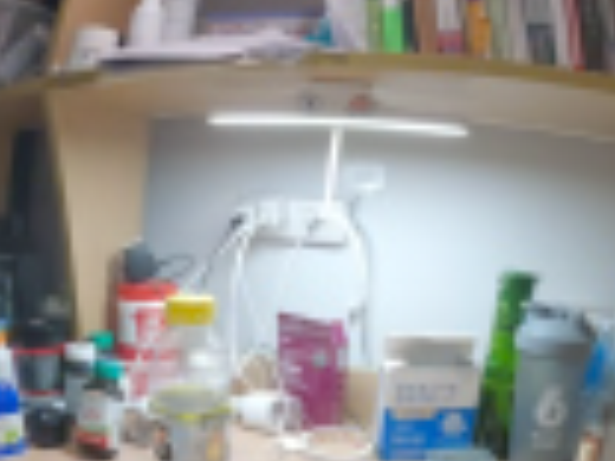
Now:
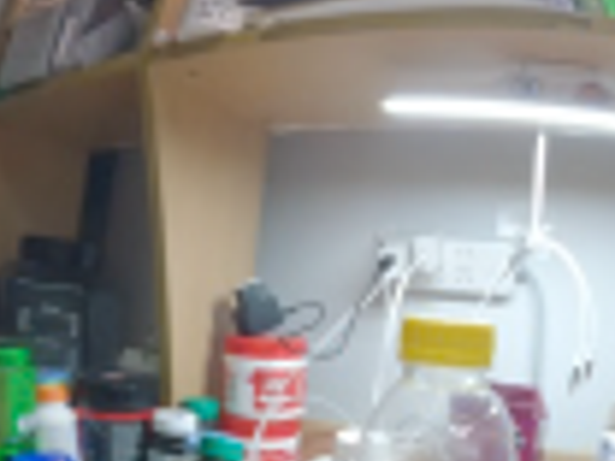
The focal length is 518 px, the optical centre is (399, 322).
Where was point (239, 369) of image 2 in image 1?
[126, 309]
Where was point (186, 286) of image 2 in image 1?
[85, 250]
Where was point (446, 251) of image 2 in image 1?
[290, 208]
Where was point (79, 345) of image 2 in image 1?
[13, 298]
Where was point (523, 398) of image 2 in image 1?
[322, 330]
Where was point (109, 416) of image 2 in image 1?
[35, 351]
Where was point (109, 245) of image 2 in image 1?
[32, 206]
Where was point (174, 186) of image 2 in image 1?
[73, 178]
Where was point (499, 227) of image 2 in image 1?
[337, 187]
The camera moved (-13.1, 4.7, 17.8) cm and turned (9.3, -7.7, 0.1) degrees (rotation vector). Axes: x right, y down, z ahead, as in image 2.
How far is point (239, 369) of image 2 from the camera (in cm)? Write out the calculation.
Same point in image 1: (126, 309)
Lens distortion: too large to triangulate
Depth by eye ≈ 55.7 cm
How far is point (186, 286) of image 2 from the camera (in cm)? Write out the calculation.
Same point in image 1: (85, 250)
Lens distortion: too large to triangulate
Depth by eye ≈ 54.0 cm
